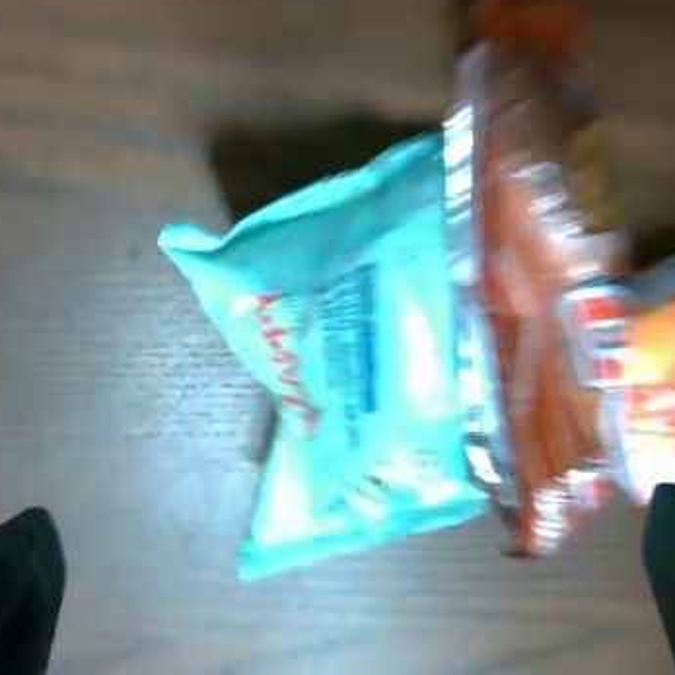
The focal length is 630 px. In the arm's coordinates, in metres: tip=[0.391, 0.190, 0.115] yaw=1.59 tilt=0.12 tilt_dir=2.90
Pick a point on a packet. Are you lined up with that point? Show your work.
Packet: pixel (319, 284)
Where the gripper would land: (330, 360)
Offset right in the image ≈ -0.004 m
Offset up in the image ≈ 0.020 m
Image right, in the arm's axes = (cos(yaw), sin(yaw)) = (cos(1.59), sin(1.59)) = (-0.019, 1.000)
Image up, in the arm's axes = (-sin(yaw), cos(yaw)) = (-1.000, -0.019)
Move = offset right × image right + offset up × image up = -0.004 × (-0.019, 1.000) + 0.020 × (-1.000, -0.019) = (-0.020, -0.004) m
New position = tip + move = (0.391, 0.190) + (-0.020, -0.004) = (0.371, 0.186) m
Length of the move = √((-0.020)² + (-0.004)²) = 0.02040 m
Lined up (within 0.02 m)? 0.02040 ≥ 0.02, so no
